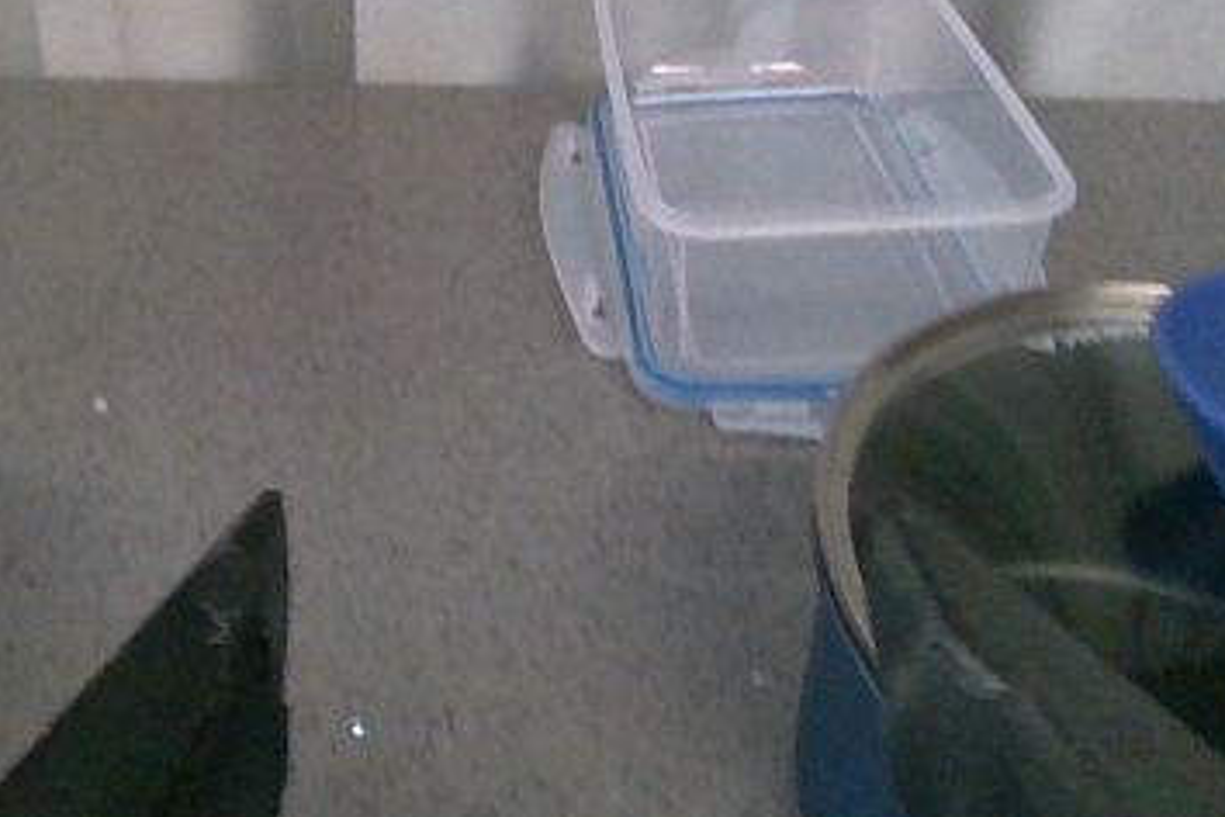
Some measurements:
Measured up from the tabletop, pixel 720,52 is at 0.024 m.
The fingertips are 0.214 m off the tabletop.
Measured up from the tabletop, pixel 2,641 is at 0.000 m.
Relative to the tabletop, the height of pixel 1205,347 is 0.134 m.
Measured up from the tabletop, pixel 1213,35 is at 0.033 m.
